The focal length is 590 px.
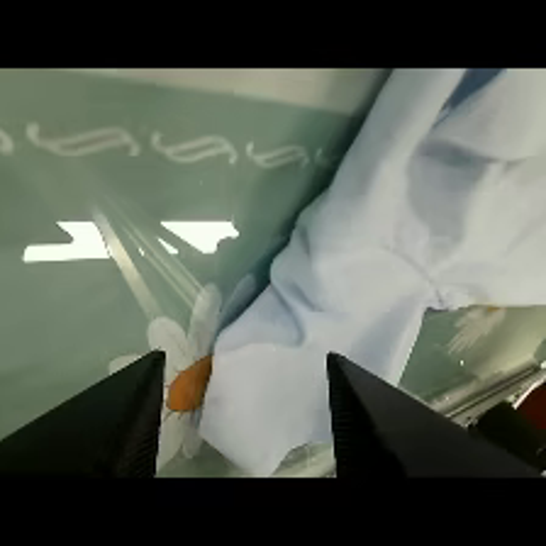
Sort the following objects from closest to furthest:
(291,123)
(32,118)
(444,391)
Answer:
1. (32,118)
2. (291,123)
3. (444,391)

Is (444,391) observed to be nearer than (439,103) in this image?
No

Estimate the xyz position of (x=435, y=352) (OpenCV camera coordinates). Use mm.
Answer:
(143, 55, 462)

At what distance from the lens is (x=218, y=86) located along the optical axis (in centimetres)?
17.6

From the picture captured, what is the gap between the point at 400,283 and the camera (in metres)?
0.308

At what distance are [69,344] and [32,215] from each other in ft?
0.181

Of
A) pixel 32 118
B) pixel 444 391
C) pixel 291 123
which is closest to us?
pixel 32 118

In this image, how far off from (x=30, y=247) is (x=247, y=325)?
0.376 ft

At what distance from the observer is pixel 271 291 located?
0.258m

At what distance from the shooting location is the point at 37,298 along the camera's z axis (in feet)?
0.587

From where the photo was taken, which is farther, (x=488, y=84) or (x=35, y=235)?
(x=488, y=84)

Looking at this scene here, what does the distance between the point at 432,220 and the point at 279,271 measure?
0.332 ft

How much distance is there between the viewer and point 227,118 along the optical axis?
0.609 ft

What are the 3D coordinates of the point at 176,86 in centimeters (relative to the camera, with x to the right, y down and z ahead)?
(-2.2, -5.6, 16.8)

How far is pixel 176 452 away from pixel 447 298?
181mm

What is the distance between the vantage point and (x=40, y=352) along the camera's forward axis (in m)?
0.193

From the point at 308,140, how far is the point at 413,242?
0.368 feet

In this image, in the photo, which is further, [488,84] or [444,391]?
[444,391]

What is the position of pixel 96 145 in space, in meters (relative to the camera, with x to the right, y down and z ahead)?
(-0.044, -0.038, 0.161)

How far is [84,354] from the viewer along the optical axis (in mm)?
207

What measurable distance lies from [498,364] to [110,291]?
53.5cm

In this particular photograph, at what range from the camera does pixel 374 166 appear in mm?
241

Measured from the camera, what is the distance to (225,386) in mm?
275
